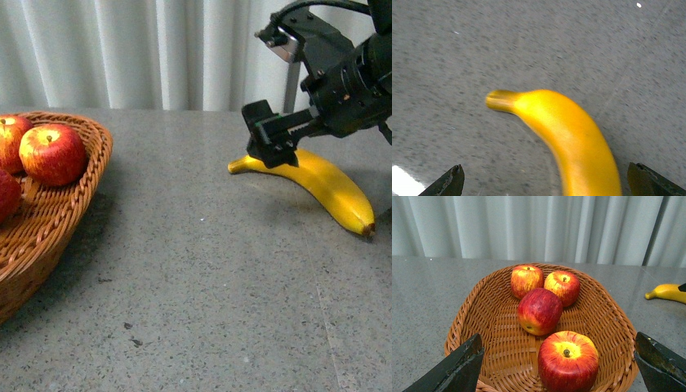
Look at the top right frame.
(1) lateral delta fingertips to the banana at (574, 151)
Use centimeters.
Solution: right by 2.4 centimeters
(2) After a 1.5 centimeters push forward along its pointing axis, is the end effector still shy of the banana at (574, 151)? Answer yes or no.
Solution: yes
